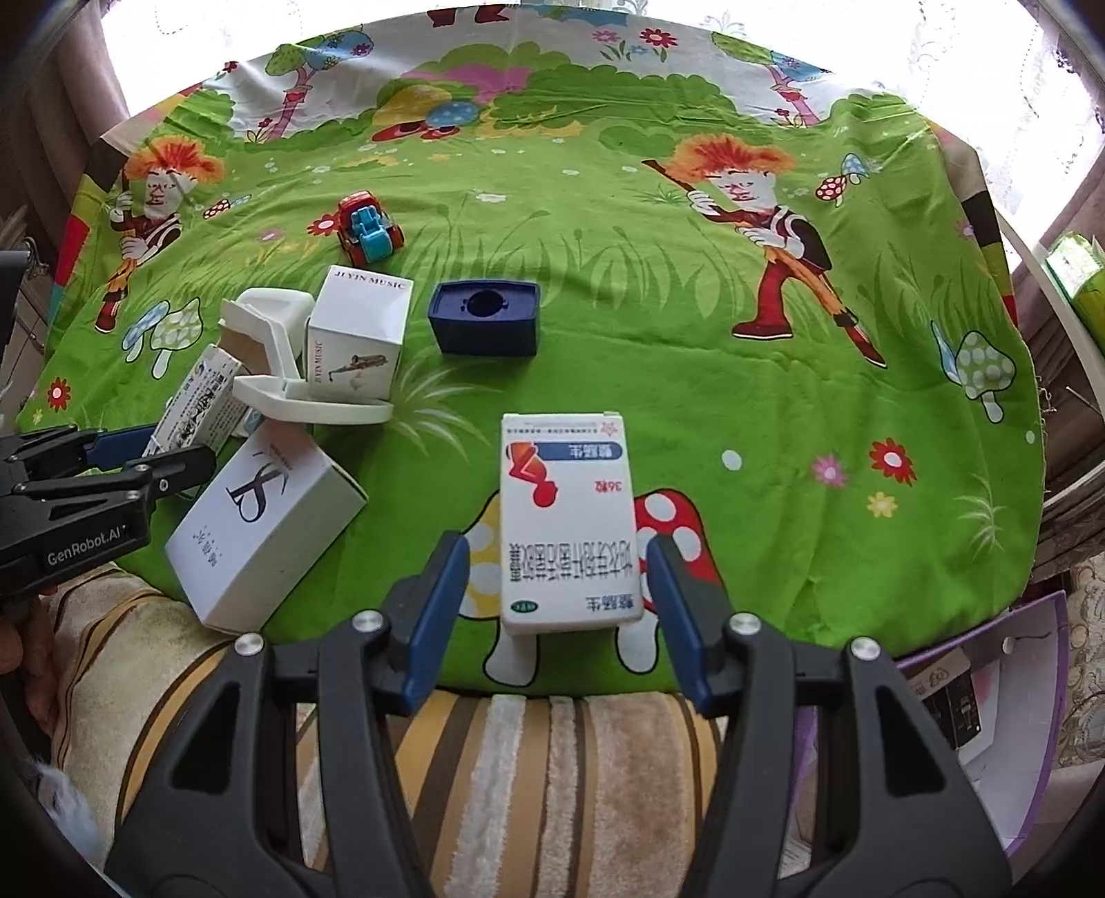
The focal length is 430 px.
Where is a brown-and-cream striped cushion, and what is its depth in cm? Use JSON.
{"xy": [519, 760], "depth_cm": 9.1}
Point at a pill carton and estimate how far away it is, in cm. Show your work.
Position in the image: (567, 524)
Endpoints: (498, 525), (635, 515)
Apparent size = sqrt((635 - 498)^2 + (525 - 515)^2) = 137 px
True size ≈ 4.1 cm
Depth = focal length * true size / apparent size = 430 * 4.1 / 137 = 12.9 cm
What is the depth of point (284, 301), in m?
0.184
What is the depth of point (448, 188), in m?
0.280
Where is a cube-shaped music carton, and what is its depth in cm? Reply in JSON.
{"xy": [356, 331], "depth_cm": 14.7}
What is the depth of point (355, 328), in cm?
14.7
